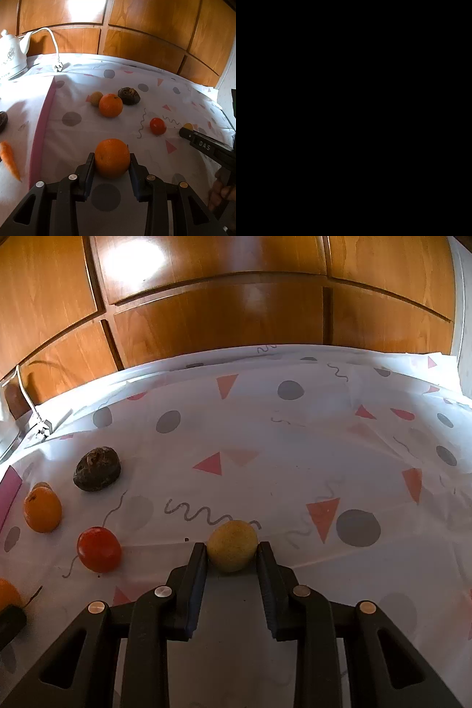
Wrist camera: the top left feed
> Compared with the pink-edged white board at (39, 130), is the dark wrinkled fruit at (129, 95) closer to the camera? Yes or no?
no
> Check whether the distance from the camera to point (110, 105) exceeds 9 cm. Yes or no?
yes
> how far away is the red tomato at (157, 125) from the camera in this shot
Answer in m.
0.173 m
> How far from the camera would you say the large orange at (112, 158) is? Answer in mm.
95 mm
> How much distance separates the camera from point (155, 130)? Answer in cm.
17.5 cm
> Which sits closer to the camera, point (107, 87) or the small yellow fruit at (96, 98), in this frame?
the small yellow fruit at (96, 98)
